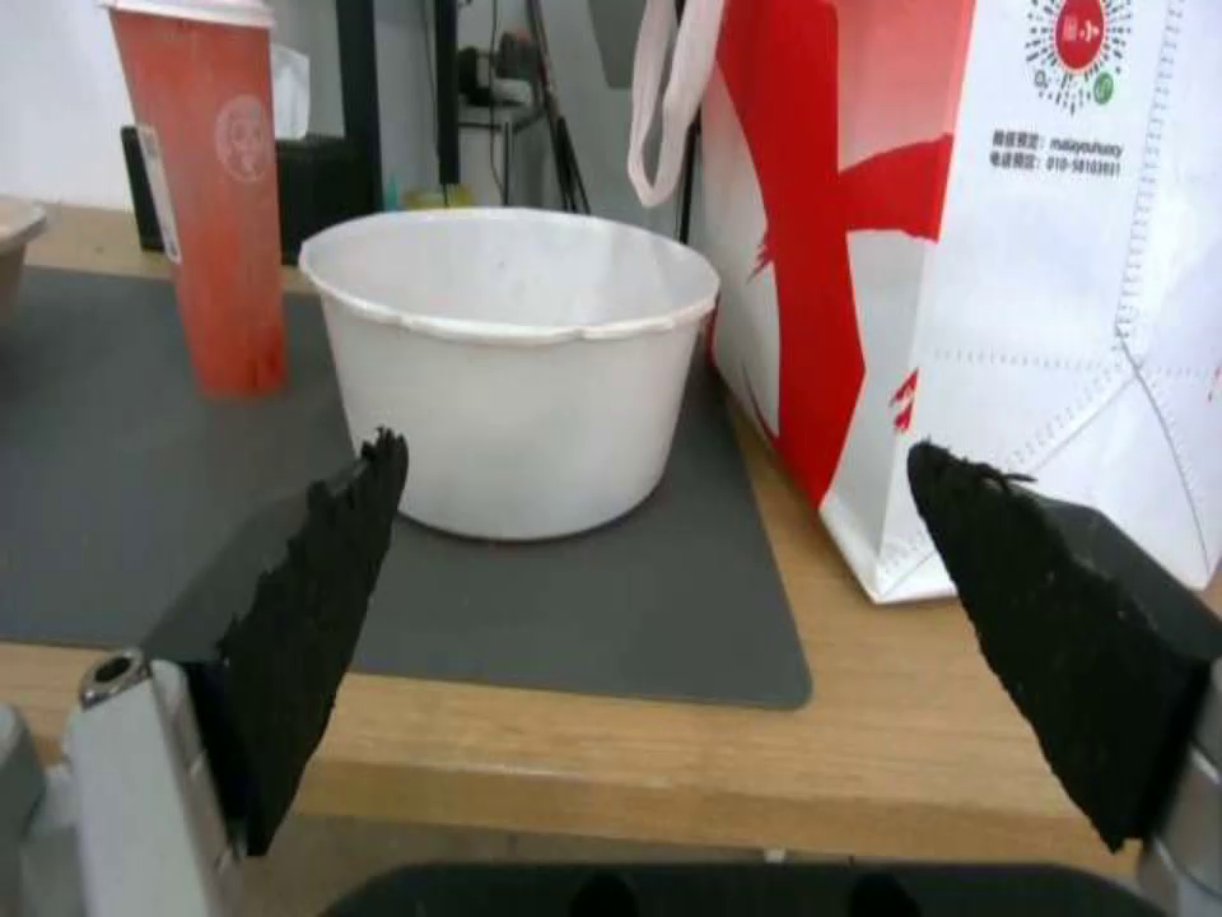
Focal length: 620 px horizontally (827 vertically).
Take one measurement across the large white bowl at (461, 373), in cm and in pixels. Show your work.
Real span ≈ 17.9 cm
Edges: (337, 373), (686, 373)
Apparent span = 686 − 337 = 349 px
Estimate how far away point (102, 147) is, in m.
0.789
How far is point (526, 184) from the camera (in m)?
2.158
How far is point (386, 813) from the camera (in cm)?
22.5
